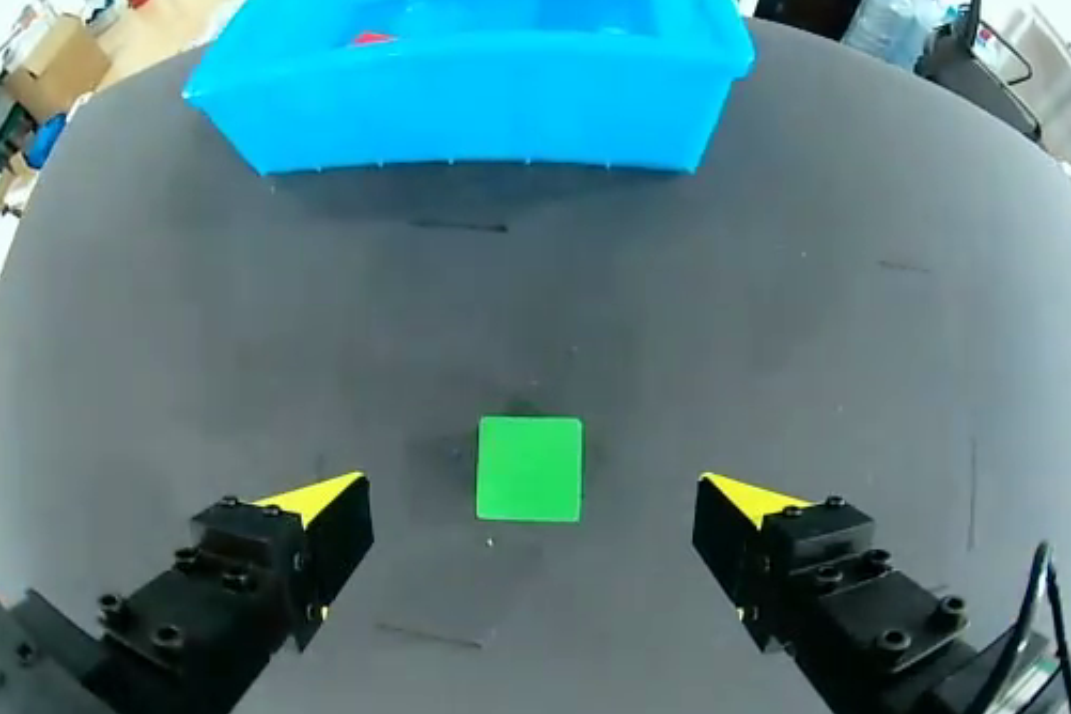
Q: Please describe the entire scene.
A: A black gripper with yellow-edged fingers is open on either side of a green block resting on a dark grey surface. A bright blue bin stands at the far side of the surface and has something red inside it. Beyond the edge of the surface, a cardboard box and various other items are visible in the background.
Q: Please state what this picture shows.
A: The picture shows a green block on a dark grey surface between two open gripper fingers, with a blue bin beyond it.
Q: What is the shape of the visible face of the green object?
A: Square
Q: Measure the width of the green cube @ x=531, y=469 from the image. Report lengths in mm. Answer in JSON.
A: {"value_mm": 29}
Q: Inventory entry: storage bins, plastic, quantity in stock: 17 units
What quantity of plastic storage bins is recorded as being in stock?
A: 17 units
